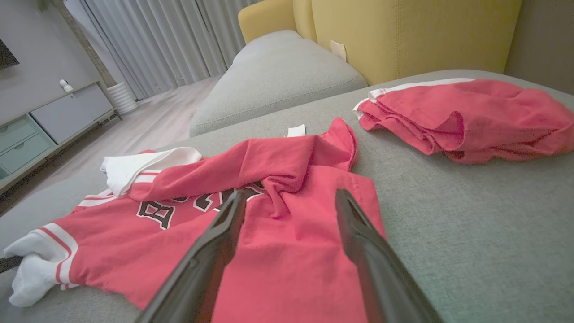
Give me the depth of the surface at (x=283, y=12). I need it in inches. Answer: 92 in or so.
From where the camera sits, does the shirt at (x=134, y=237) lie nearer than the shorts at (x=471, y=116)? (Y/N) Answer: N.
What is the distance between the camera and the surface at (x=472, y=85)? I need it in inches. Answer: Approximately 9 in.
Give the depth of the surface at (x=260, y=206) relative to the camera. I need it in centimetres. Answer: Looks like 20 cm.
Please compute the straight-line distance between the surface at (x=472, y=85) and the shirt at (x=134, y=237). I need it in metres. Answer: Somewhere around 0.40 m.
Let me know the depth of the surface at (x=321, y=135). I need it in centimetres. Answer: Approximately 28 cm.
